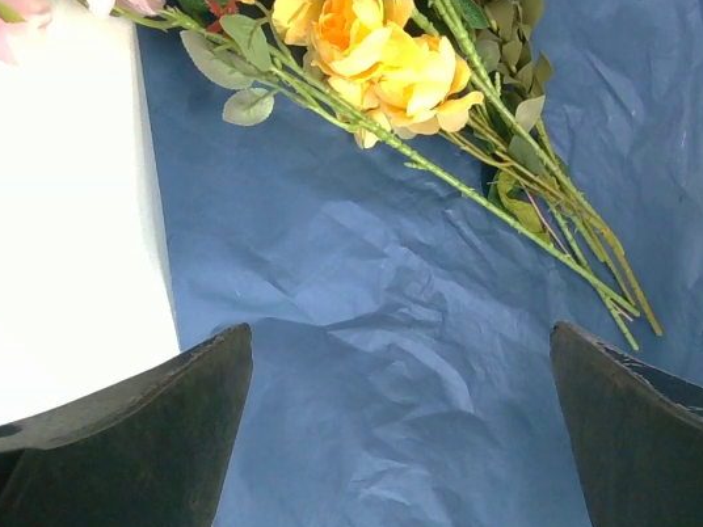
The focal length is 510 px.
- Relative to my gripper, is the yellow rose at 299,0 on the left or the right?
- Left.
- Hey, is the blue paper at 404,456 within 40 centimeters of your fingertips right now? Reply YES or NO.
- YES.
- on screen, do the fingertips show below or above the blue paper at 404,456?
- Above.
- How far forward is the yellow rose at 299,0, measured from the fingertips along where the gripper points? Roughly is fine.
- About 0.19 meters.
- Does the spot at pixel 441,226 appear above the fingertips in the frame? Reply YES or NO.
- YES.
